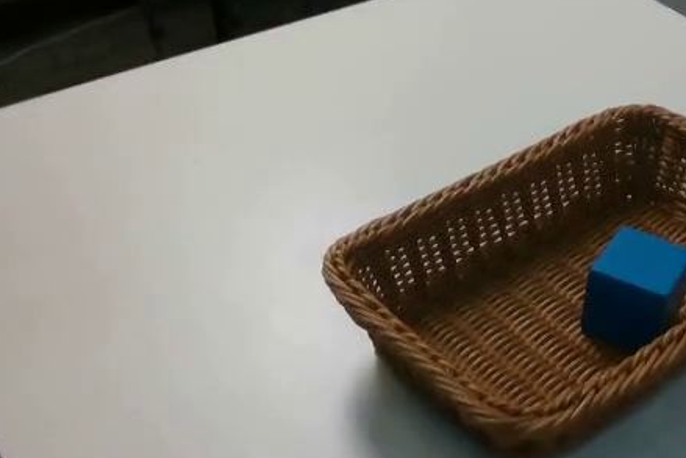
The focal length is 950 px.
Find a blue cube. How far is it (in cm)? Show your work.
Pixel: (636, 282)
Endpoints: (615, 347), (652, 235)
Size in pixels = √((652 − 615)² + (347 − 235)²) = 118 px
True size ≈ 7.1 cm
Distance = focal length × true size ÷ size in pixels = 950 × 7.1 ÷ 118 = 57.2 cm
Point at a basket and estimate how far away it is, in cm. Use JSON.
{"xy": [463, 285], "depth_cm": 63.4}
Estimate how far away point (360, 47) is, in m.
0.876
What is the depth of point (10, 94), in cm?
229.7
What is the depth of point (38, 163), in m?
0.738
